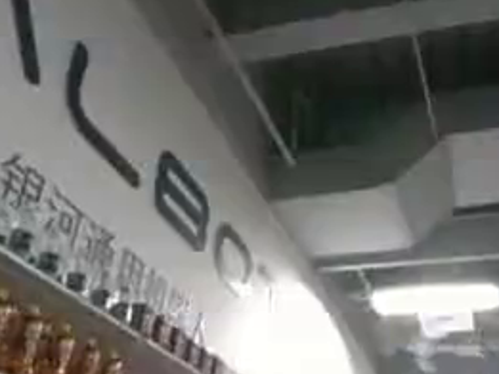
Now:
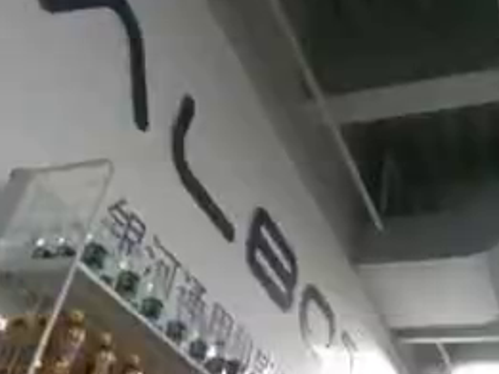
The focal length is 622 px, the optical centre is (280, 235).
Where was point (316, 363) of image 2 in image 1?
[234, 298]
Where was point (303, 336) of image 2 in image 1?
[218, 274]
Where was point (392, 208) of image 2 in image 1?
[304, 144]
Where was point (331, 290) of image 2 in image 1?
[246, 227]
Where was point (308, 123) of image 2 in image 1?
[209, 58]
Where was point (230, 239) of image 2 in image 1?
[135, 185]
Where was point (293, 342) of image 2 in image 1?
[208, 280]
